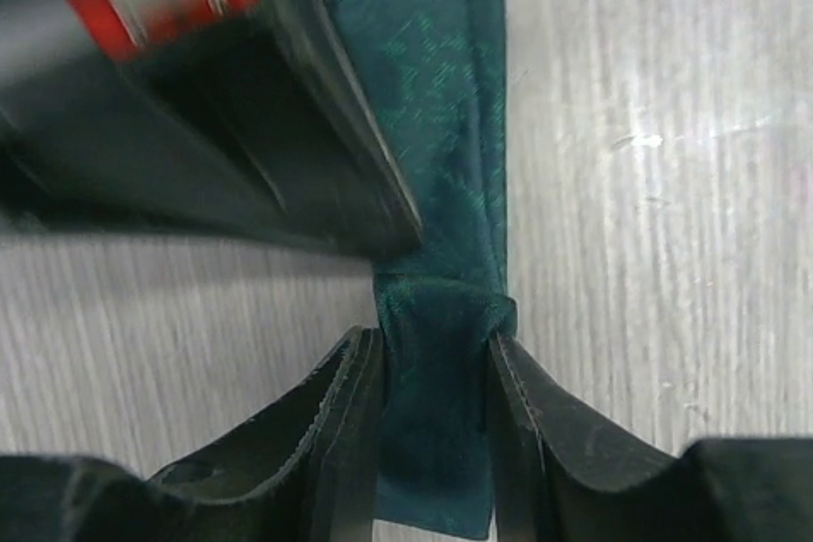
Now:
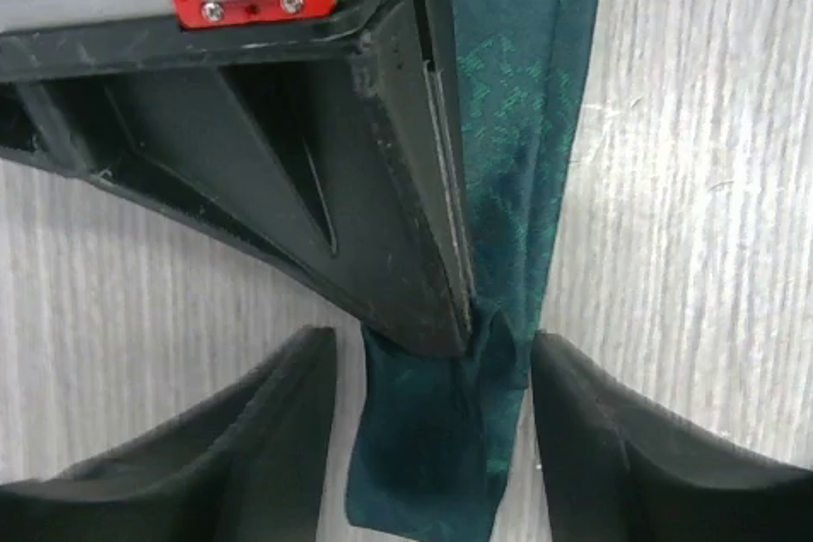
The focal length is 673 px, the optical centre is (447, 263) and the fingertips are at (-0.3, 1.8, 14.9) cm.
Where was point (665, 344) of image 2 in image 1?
[593, 307]
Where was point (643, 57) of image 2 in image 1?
[521, 29]
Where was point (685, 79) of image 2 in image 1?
[567, 44]
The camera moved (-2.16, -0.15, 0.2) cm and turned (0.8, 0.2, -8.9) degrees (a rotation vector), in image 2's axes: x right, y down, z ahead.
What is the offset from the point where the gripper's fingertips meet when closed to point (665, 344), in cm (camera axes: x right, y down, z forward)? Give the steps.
Match in image 1: (593, 307)
Lens distortion: small
Corrected for the turn = (593, 307) rotated by (-0.8, -0.2, 8.9) degrees = (581, 338)
Parallax in x = 581 - 665 = -84 px
Pixels from centre = 581 - 447 = 134 px
Depth = (focal length * move right - pixels from centre * move ahead) / parallax = (673 * (-2.16) - 134 * 0.2) / (-84) = (-1453.68 - 26.8) / (-84) = -1480.48 / (-84) = 17.6 cm
Right of the camera = (x - centre x) * depth / focal length = (665 - 447) * 17.6 / 673 = 5.7 cm
Down from the camera = (y - centre y) * depth / focal length = (344 - 263) * 17.6 / 673 = 2.1 cm
Offset = (right, down, depth) - fingertips = (5.7, 2.1, 17.6) - (-0.3, 1.8, 14.9) = (6.0, 0.3, 2.7) cm
Between the fingers? no
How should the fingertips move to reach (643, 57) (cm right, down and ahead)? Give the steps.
Match in image 1: (521, 29)
Lens distortion: small
Corrected for the turn = (521, 29) rotated by (-0.8, -0.2, 8.9) degrees = (553, 54)
Parallax in x = 553 - 643 = -90 px
Pixels from centre = 553 - 447 = 106 px
Depth = (focal length * move right - pixels from centre * move ahead) / parallax = (673 * (-2.16) - 106 * 0.2) / (-90) = (-1453.68 - 21.2) / (-90) = -1474.88 / (-90) = 16.4 cm
Right of the camera = (x - centre x) * depth / focal length = (643 - 447) * 16.4 / 673 = 4.8 cm
Down from the camera = (y - centre y) * depth / focal length = (57 - 263) * 16.4 / 673 = -5.0 cm
Offset = (right, down, depth) - fingertips = (4.8, -5.0, 16.4) - (-0.3, 1.8, 14.9) = (5.1, -6.8, 1.5) cm
Between the fingers? no
